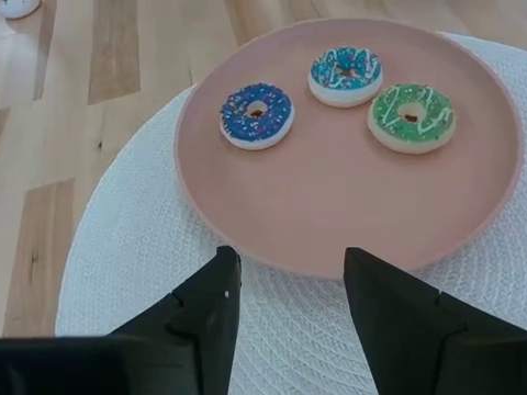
Q: Pulling the blue mini donut seen at x=349, y=59 to centre it in the picture: is the trailing edge its left or right side?
A: right
Q: Which half of the photo, left or right, would you crop off to get rid of the blue mini donut seen at x=349, y=59?
A: right
Q: Would turning the camera left swing it away from or toward the mini green donut seen at x=410, y=114?
A: away from
Q: After an up-down flip of the picture, where would the blue iced donut seen at x=256, y=111 sit relative to the mini green donut seen at x=410, y=114: right or left?
A: left
